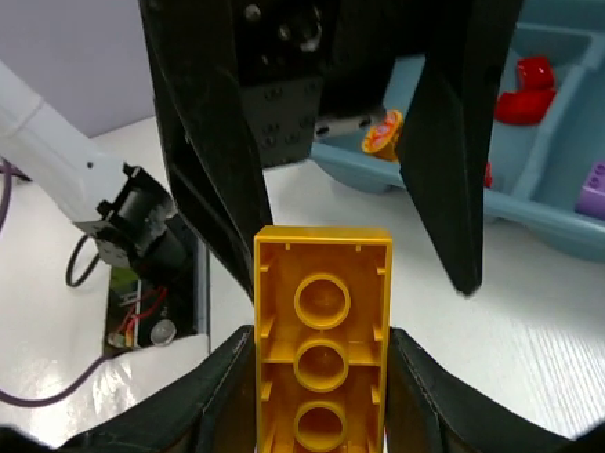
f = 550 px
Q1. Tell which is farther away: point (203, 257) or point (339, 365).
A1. point (203, 257)

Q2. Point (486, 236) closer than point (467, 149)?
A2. No

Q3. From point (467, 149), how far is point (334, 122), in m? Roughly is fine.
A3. 0.06

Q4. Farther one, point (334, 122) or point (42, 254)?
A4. point (42, 254)

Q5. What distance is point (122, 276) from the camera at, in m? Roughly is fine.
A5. 0.66

